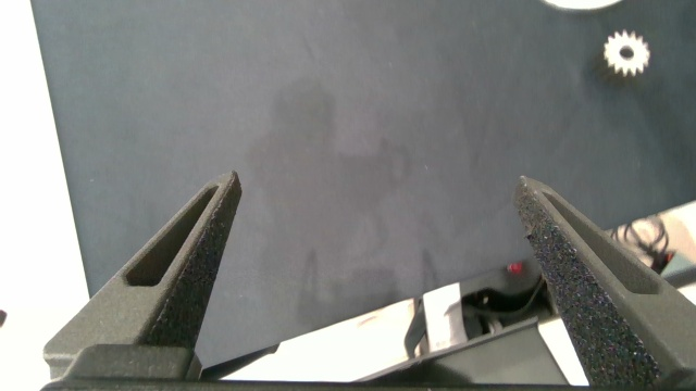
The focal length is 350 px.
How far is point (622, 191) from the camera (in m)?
0.340
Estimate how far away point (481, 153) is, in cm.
35.0
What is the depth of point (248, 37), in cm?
37.6
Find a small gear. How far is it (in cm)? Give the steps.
Location: (626, 53)
Edge pixels: (605, 51), (648, 56)
Apparent span = sqrt((648 - 605)^2 + (56 - 51)^2) = 43 px
True span: about 3.8 cm
Depth = focal length * true span / apparent span = 350 * 3.8 / 43 = 30.9 cm
